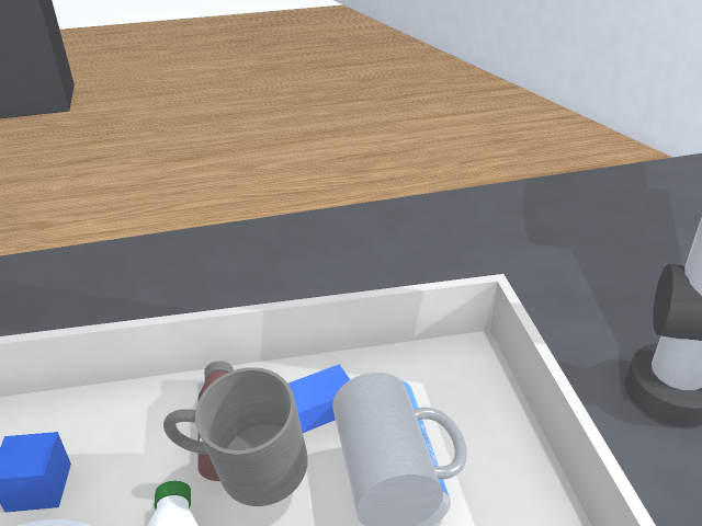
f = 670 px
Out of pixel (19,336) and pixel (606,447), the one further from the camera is pixel (19,336).
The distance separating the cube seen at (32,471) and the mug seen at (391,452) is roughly 31.2 centimetres.
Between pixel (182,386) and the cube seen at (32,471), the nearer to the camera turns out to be the cube seen at (32,471).
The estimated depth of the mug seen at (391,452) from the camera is 50.1 centimetres.
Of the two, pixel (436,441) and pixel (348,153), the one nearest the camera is pixel (436,441).
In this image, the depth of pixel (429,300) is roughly 73.4 centimetres.
